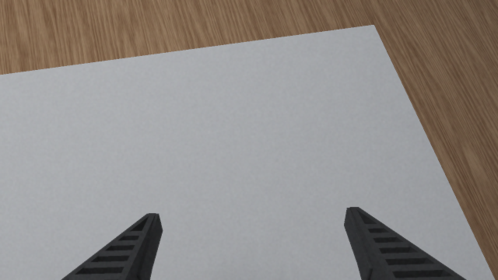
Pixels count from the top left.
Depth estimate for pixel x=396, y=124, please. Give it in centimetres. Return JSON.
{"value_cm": 29}
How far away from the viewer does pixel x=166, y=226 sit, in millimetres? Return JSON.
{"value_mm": 222}
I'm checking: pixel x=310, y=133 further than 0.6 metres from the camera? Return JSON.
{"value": false}
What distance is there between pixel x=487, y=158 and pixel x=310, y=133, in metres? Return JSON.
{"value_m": 1.49}
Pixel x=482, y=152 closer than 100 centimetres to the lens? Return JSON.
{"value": false}
